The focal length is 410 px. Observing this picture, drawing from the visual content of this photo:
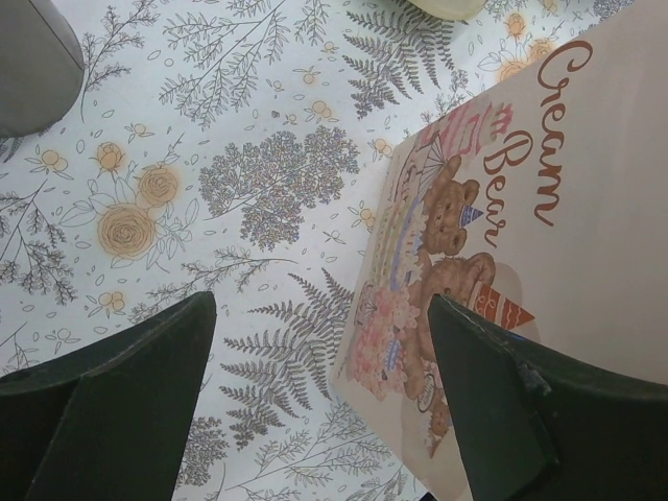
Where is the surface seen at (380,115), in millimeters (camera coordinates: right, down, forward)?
(47, -118, 348)

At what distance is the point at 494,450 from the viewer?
0.09m

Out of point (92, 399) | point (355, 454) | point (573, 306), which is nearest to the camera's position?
point (92, 399)

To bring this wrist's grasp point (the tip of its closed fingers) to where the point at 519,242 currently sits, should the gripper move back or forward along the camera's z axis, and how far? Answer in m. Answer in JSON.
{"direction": "forward", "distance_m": 0.026}

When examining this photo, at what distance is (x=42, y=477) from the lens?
0.06 meters

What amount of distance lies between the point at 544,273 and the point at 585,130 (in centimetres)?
5.7

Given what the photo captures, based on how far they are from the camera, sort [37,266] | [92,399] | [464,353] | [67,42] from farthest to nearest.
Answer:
[37,266] > [67,42] > [464,353] > [92,399]

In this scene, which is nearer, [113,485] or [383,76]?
[113,485]

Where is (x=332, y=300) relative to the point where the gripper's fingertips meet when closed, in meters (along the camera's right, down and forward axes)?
(0.007, 0.020, 0.190)

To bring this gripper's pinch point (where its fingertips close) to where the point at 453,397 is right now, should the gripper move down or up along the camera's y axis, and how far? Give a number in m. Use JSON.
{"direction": "down", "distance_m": 0.026}

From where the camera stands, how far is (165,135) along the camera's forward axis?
1.002 ft

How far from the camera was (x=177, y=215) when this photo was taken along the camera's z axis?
1.013 ft

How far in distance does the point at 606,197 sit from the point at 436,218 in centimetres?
10.8

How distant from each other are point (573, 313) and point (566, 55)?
11.5cm

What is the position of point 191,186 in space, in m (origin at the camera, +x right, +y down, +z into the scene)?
(-0.102, -0.052, 0.311)

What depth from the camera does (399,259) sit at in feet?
0.91

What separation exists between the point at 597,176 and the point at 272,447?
29.5 cm

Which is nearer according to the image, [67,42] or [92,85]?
[67,42]

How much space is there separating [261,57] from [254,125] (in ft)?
0.18

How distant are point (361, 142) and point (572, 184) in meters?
0.21

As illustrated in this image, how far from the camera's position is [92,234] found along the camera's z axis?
0.965 feet

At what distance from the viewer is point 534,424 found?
0.08 metres

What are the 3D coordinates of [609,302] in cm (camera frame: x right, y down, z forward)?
(9.1, 1.5, 13.0)

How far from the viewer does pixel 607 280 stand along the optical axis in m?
0.13

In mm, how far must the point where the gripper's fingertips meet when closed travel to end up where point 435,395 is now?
90

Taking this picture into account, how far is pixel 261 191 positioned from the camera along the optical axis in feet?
1.06

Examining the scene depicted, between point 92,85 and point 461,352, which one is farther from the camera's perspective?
point 92,85
